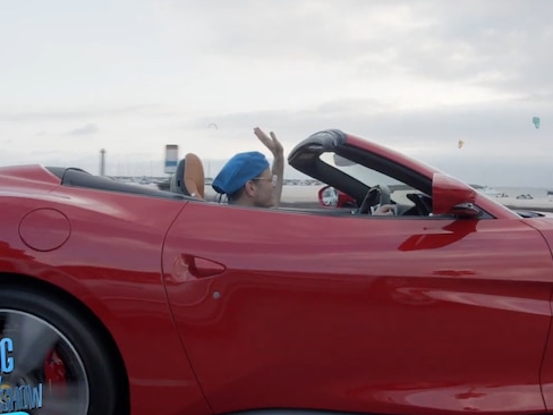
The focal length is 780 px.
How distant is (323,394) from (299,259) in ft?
1.59

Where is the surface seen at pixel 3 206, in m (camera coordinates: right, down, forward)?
(-0.92, 0.00, 2.70)

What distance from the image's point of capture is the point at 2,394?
2656 millimetres

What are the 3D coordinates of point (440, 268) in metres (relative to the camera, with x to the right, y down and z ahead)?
(0.59, 0.22, 2.78)

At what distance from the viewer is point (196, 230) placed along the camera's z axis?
8.96ft

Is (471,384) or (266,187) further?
(266,187)

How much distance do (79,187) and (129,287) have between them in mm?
521

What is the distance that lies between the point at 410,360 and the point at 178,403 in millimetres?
827

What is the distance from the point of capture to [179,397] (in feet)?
8.78

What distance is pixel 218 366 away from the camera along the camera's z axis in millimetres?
2677

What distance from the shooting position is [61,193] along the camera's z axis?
2.86m

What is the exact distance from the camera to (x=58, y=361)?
2.65 m

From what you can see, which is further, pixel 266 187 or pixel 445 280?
pixel 266 187

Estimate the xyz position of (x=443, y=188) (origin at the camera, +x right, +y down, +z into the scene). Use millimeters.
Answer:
(615, -69, 2850)

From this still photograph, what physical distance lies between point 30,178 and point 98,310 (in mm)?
666

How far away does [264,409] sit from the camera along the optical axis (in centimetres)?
273

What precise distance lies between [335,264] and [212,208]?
0.49 meters

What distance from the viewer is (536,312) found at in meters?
2.84

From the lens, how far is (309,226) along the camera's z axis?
2807mm

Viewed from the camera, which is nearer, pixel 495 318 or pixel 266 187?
pixel 495 318

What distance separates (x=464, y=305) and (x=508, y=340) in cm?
23
